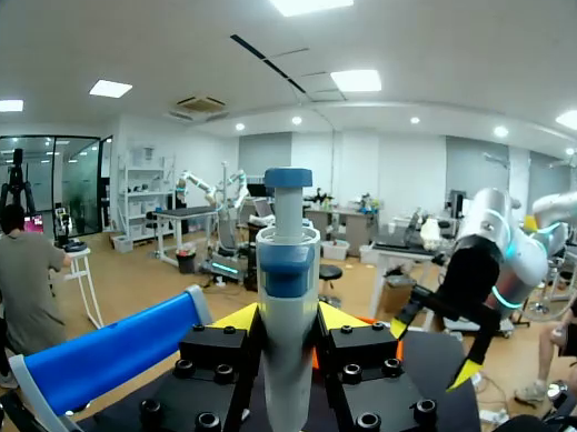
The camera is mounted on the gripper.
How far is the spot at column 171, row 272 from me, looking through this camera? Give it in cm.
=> 280.0 cm
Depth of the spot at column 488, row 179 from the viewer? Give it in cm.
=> 382.5 cm
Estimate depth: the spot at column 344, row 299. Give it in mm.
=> 2383 mm
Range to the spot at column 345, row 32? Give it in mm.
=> 1646 mm
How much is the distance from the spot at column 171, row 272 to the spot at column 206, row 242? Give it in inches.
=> 53.0 in
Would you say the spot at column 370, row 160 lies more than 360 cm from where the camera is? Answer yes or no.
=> Yes
